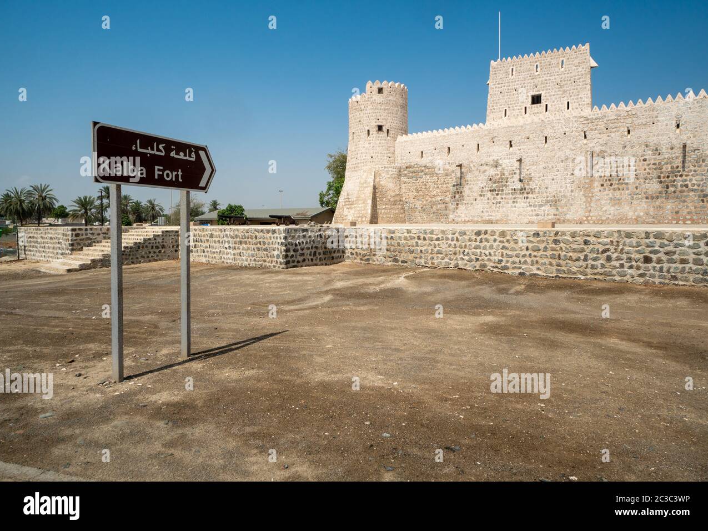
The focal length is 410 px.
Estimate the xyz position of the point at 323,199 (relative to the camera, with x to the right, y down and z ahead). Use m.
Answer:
(-4.03, -8.69, 53.81)

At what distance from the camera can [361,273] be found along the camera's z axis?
12.8m

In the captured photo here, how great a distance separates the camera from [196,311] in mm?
7996

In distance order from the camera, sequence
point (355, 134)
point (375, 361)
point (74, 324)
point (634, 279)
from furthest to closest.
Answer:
point (355, 134) > point (634, 279) > point (74, 324) > point (375, 361)

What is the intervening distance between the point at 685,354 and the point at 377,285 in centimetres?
671

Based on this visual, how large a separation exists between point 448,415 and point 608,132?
22.2 meters

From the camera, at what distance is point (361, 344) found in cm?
554

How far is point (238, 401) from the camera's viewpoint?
3708 millimetres

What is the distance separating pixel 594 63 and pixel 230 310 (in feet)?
88.6

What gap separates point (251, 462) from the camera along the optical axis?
2750 mm

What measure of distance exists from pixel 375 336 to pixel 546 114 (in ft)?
71.3

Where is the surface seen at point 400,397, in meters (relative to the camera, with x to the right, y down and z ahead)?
(0.44, 1.23, 3.80)

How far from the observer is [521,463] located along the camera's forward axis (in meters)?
2.72

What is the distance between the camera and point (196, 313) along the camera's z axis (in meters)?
7.77

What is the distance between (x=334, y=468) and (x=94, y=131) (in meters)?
3.71

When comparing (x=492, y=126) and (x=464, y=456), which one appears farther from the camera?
(x=492, y=126)

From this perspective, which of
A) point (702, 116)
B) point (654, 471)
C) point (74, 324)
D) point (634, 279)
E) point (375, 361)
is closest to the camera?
point (654, 471)

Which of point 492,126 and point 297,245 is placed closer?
point 297,245

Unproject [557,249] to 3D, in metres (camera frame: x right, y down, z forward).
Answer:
(5.41, -0.44, 10.79)

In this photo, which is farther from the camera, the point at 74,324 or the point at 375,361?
the point at 74,324

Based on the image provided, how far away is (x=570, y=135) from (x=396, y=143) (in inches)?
441

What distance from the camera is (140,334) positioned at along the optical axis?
19.9ft
